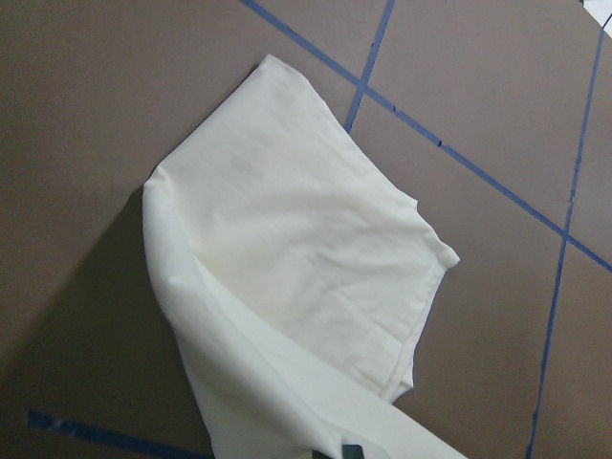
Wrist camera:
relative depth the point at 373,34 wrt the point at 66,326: 6.9in
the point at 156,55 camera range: 15.3in
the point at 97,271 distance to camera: 13.7in
